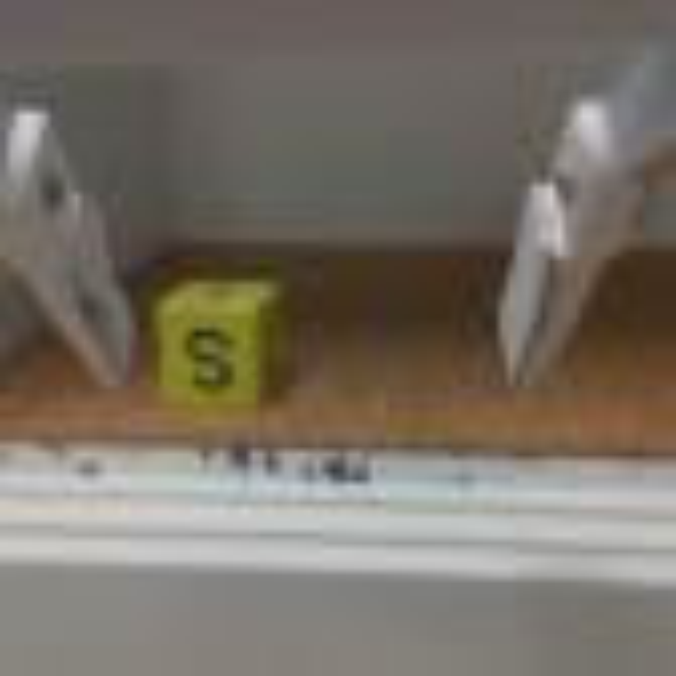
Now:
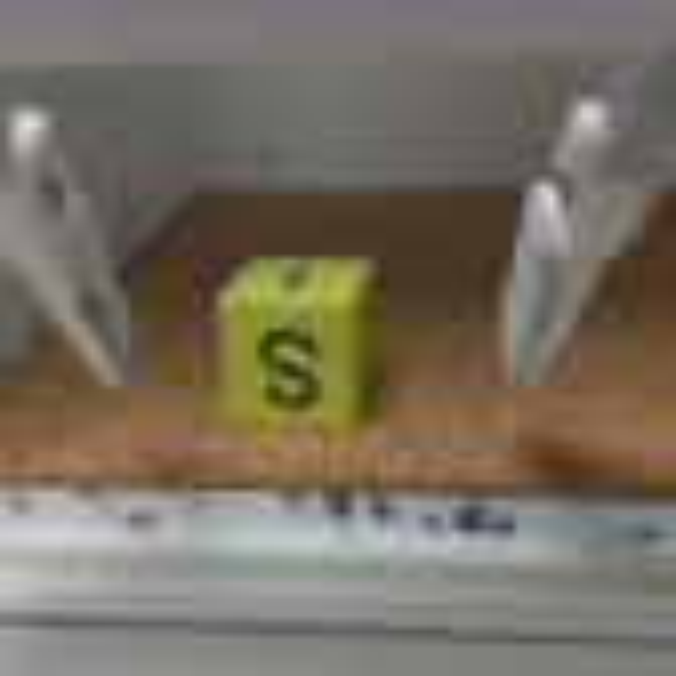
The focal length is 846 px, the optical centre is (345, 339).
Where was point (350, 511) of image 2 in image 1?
[247, 462]
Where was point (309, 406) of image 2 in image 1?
[225, 389]
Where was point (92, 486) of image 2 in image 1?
[53, 440]
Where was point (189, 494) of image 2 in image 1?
[127, 449]
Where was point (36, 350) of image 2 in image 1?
[19, 354]
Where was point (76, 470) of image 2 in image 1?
[43, 431]
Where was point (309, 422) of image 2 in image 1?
[225, 402]
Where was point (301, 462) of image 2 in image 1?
[214, 428]
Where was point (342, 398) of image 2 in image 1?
[248, 382]
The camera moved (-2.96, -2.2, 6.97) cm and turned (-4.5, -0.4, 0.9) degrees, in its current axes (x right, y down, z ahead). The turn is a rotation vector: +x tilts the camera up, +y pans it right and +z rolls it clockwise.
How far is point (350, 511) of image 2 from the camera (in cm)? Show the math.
In image 1: (247, 462)
Lens distortion: small
With the camera's turn undone = (247, 462) rotated by (4.5, 0.4, -0.9) degrees = (255, 396)
Disparity in y = 396 - 511 = -115 px
Pixels from centre = 396 - 339 = 57 px
Depth = (focal length × move down - pixels from centre × move ahead) / disparity = (846 × (-2.2) - 57 × 6.97) / (-115) = (-1861.2 - 397.29) / (-115) = -2258.49 / (-115) = 19.6 cm
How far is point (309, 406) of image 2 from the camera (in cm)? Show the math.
In image 1: (225, 389)
Lens distortion: small
With the camera's turn undone = (225, 389) rotated by (4.5, 0.4, -0.9) degrees = (231, 324)
Disparity in y = 324 - 406 = -82 px
Pixels from centre = 324 - 339 = -15 px
Depth = (focal length × move down - pixels from centre × move ahead) / disparity = (846 × (-2.2) - (-15) × 6.97) / (-82) = (-1861.2 - (-104.55)) / (-82) = -1756.65 / (-82) = 21.4 cm
